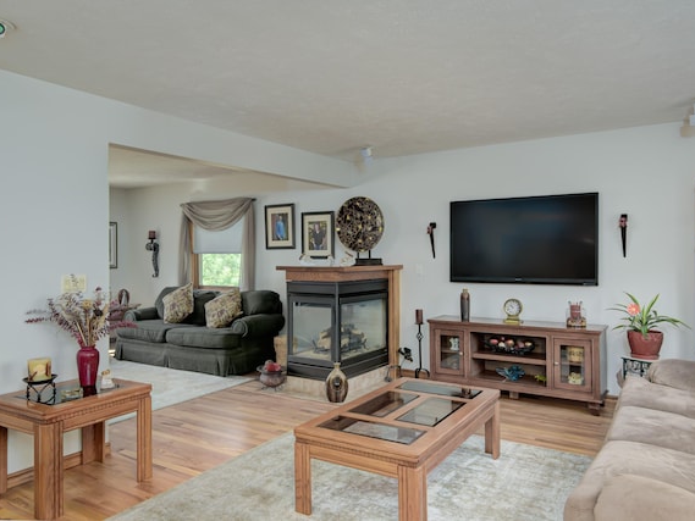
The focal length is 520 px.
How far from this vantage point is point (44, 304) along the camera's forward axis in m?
3.18

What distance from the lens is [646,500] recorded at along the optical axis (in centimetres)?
147

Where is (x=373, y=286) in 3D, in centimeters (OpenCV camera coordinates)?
(27, 27, 550)

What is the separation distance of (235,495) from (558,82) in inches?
124

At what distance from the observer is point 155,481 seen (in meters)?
3.07

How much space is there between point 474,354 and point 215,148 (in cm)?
300

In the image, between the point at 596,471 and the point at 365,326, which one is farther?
the point at 365,326

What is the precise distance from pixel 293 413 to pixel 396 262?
2.18 m

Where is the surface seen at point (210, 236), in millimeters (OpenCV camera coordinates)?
(-2007, -359, 7579)

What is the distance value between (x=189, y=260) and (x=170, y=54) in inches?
207

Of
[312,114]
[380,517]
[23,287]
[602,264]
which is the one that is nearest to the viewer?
[380,517]

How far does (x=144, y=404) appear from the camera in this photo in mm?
3107

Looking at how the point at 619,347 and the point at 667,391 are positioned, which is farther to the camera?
the point at 619,347

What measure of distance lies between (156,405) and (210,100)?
8.93 ft

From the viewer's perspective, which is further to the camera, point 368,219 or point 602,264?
point 368,219

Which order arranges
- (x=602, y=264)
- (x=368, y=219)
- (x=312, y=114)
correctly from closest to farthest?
(x=312, y=114) < (x=602, y=264) < (x=368, y=219)

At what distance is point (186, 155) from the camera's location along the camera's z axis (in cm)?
407

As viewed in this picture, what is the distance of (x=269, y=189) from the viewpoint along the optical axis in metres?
6.85

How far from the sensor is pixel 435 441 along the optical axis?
2466mm

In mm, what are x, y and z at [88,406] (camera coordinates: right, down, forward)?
(-1397, 790, 2778)

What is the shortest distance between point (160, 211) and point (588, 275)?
240 inches

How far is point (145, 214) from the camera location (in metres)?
8.15

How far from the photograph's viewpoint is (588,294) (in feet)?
15.7
